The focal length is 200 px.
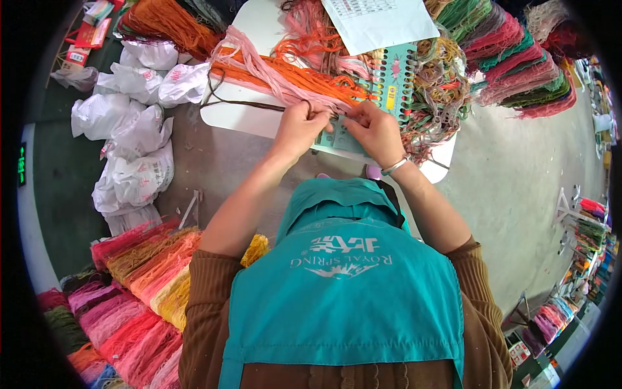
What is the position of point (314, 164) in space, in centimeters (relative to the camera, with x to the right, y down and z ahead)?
(-5.1, -17.0, 129.9)

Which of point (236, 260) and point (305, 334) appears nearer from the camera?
point (305, 334)

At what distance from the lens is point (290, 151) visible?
0.294 m

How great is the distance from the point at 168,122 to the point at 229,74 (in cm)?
148.4

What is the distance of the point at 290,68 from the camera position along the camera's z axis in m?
0.340

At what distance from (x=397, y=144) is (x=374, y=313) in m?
0.255

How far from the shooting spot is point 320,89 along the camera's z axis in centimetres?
34.3

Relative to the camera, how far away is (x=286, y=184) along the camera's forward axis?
1.291 meters

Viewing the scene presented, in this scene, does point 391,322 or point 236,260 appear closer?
point 391,322

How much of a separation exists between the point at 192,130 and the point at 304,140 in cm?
158.5

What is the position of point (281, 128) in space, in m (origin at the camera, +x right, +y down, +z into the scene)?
(-0.065, -0.097, 0.302)

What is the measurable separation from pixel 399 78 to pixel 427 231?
29.2cm

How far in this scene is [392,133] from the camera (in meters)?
0.299

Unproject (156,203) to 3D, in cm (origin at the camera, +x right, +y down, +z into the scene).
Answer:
(-161.0, 13.3, 143.9)

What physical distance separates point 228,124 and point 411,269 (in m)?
0.425

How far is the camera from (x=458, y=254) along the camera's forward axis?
10.36 inches

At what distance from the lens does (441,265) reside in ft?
0.630

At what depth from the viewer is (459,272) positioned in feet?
0.784

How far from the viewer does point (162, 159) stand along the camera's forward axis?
124.4cm

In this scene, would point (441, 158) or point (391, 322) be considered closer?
point (391, 322)

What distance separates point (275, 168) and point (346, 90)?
20.1 cm

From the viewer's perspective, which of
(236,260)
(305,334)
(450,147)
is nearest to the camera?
(305,334)

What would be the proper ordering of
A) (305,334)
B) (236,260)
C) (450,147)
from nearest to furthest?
(305,334), (236,260), (450,147)
